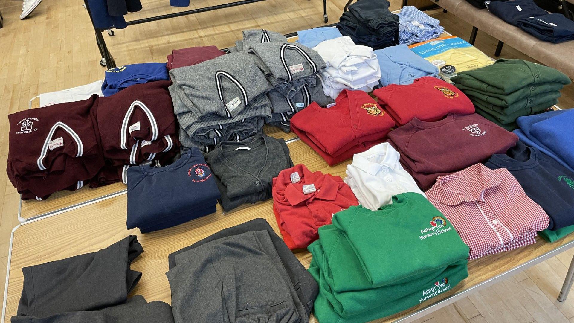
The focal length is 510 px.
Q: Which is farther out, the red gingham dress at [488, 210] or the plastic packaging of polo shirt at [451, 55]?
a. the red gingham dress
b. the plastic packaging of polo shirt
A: b. the plastic packaging of polo shirt
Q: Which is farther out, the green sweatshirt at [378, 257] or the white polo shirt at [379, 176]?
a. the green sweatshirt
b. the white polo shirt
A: b. the white polo shirt
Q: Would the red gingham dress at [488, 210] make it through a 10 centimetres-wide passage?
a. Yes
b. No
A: b. No
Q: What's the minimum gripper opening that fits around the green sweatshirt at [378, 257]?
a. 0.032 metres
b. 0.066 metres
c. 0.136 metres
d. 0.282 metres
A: d. 0.282 metres
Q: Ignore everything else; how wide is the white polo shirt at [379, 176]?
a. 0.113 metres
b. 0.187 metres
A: b. 0.187 metres
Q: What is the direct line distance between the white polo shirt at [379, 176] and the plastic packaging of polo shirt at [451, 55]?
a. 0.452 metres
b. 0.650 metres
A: b. 0.650 metres
